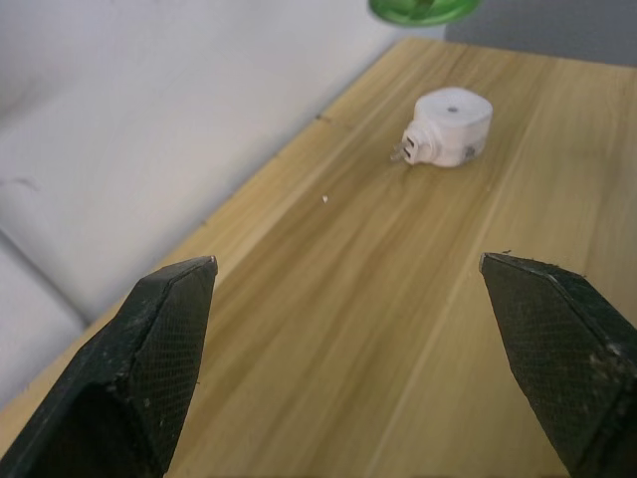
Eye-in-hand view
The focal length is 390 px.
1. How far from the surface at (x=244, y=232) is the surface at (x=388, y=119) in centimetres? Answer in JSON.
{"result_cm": 18.6}
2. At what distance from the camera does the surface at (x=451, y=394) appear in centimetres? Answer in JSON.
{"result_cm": 19.7}
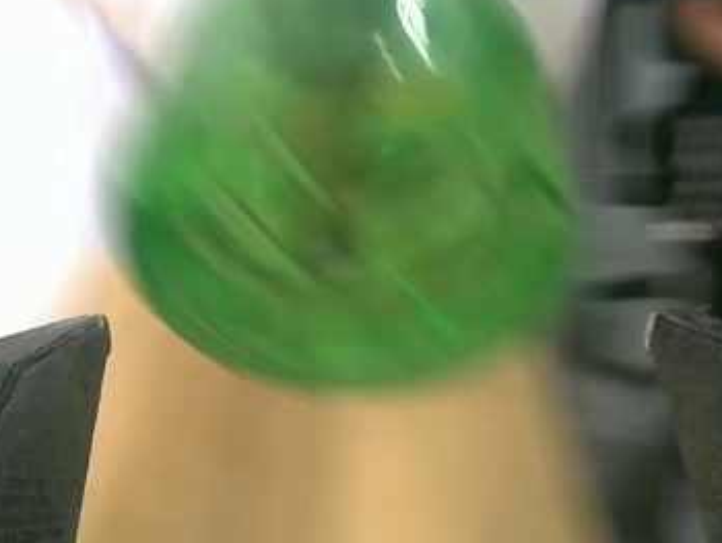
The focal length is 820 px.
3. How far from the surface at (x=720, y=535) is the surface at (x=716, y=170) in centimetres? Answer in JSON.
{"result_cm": 93.1}
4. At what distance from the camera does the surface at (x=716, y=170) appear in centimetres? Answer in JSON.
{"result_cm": 93.4}
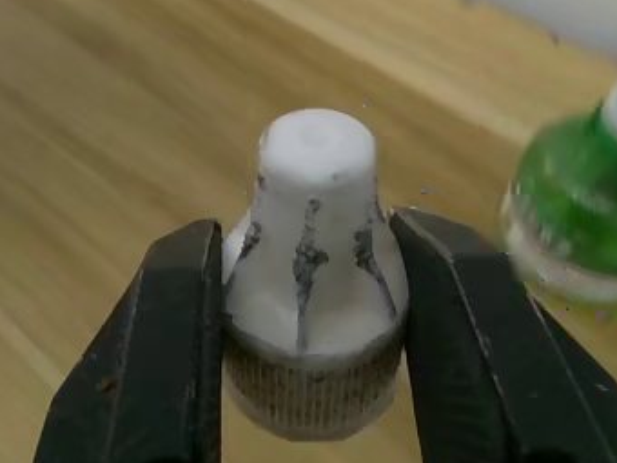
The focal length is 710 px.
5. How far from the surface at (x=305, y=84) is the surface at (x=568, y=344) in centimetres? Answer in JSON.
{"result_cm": 16.0}
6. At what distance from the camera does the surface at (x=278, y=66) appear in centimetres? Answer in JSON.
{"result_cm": 22.4}
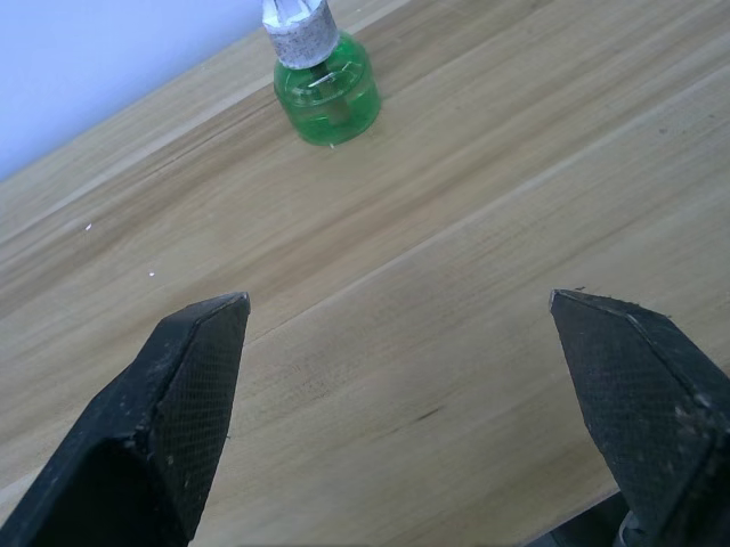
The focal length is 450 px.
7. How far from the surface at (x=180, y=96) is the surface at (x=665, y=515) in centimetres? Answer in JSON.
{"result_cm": 31.1}
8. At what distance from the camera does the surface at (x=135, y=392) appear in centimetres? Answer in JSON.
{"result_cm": 6.2}
